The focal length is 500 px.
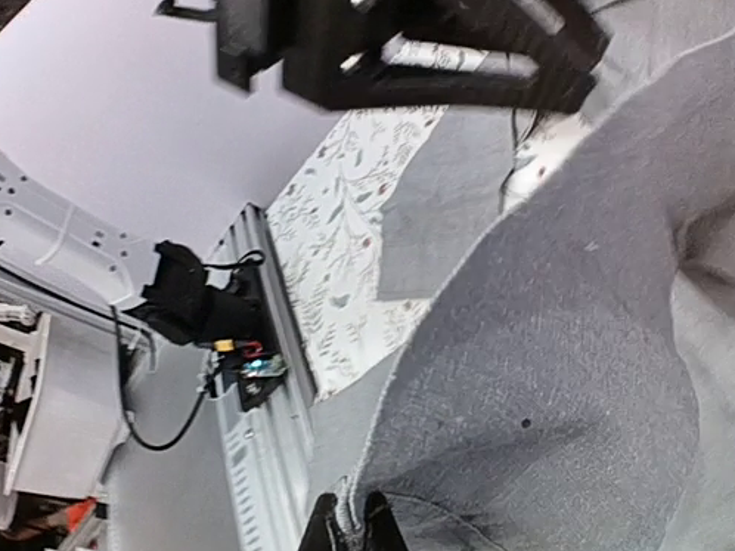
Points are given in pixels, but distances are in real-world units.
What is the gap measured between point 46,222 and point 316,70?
0.335 meters

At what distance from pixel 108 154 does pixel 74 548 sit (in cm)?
68.8

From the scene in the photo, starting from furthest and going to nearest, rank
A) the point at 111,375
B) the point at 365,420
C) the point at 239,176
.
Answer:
the point at 111,375 → the point at 239,176 → the point at 365,420

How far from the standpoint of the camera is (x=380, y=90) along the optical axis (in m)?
0.138

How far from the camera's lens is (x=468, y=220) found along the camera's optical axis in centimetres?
37.7

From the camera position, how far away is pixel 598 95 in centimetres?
33.2

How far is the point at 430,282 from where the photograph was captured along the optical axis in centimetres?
38.4

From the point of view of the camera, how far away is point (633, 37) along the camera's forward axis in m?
0.322

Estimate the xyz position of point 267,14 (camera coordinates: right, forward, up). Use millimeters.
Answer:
(-27, 122, 71)

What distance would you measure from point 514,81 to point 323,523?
115 millimetres

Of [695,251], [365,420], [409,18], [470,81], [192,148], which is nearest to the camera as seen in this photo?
[470,81]

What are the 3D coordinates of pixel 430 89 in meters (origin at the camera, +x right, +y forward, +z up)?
(0.018, 0.134, 0.052)

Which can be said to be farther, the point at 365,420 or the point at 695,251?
the point at 365,420

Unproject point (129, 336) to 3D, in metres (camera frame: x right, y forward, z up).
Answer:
(-0.394, 0.768, -0.103)

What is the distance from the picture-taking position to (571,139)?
33.9 centimetres

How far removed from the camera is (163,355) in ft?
2.378

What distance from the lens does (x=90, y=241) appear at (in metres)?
0.390

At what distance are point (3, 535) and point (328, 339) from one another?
8.935 ft

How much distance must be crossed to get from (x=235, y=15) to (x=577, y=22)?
0.345 feet

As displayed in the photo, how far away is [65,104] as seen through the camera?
0.523 m

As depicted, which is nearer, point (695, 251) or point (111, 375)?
point (695, 251)

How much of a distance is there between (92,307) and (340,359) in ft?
1.591

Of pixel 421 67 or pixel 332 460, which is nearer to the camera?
pixel 421 67
